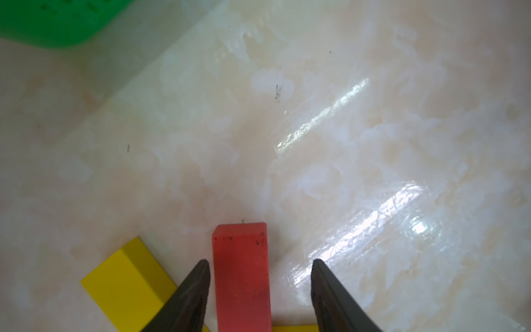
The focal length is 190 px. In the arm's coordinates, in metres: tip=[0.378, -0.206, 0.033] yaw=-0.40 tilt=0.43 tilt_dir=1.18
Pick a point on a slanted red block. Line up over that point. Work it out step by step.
Slanted red block: at (238, 240)
Going straight down, the gripper lands at: (262, 262)
Offset right in the picture ≈ -0.014 m
Offset up in the picture ≈ 0.012 m
Picture right, in the arm's axes = (cos(yaw), sin(yaw)) = (cos(-0.40), sin(-0.40)) = (0.921, -0.389)
Picture up, in the arm's axes = (-sin(yaw), cos(yaw)) = (0.389, 0.921)
Move = offset right · picture right + offset up · picture up = -0.014 · (0.921, -0.389) + 0.012 · (0.389, 0.921) = (-0.008, 0.016) m
Target = tip + move = (0.378, -0.206) + (-0.008, 0.016) = (0.370, -0.190) m
Distance to move = √((-0.008)² + 0.016²) = 0.018 m
Lined up before the move (within 0.02 m)? 0.018 < 0.02, so yes
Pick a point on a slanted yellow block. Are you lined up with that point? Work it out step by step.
Slanted yellow block: at (130, 286)
Going straight down, the gripper lands at: (262, 262)
Offset right in the picture ≈ -0.072 m
Offset up in the picture ≈ -0.012 m
Picture right, in the arm's axes = (cos(yaw), sin(yaw)) = (cos(-0.40), sin(-0.40)) = (0.921, -0.389)
Picture up, in the arm's axes = (-sin(yaw), cos(yaw)) = (0.389, 0.921)
Move = offset right · picture right + offset up · picture up = -0.072 · (0.921, -0.389) + (-0.012) · (0.389, 0.921) = (-0.071, 0.017) m
Target = tip + move = (0.378, -0.206) + (-0.071, 0.017) = (0.307, -0.189) m
Distance to move = √((-0.071)² + 0.017²) = 0.073 m
Lined up (within 0.02 m)? 0.073 ≥ 0.02, so no
